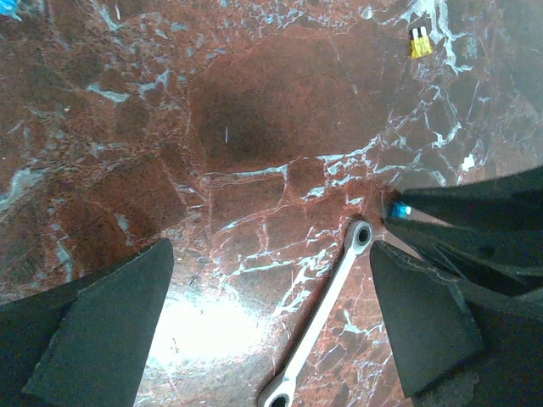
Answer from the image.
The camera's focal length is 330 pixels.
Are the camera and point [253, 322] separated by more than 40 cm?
no

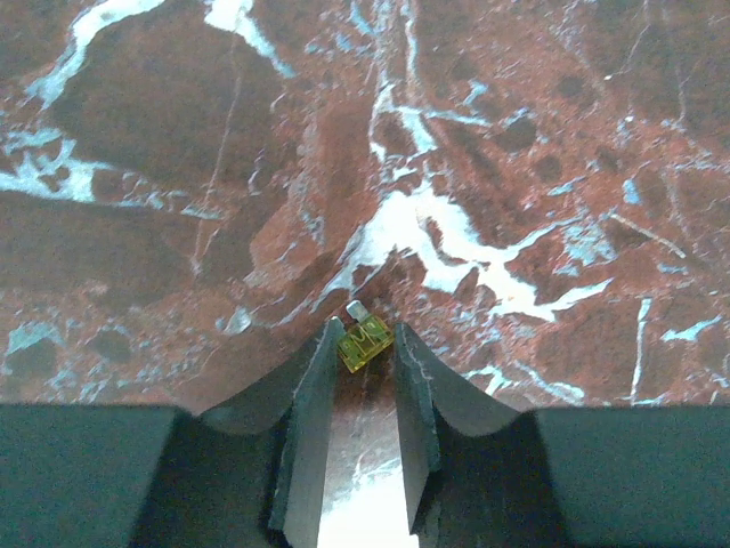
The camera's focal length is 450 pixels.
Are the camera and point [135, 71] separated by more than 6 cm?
yes

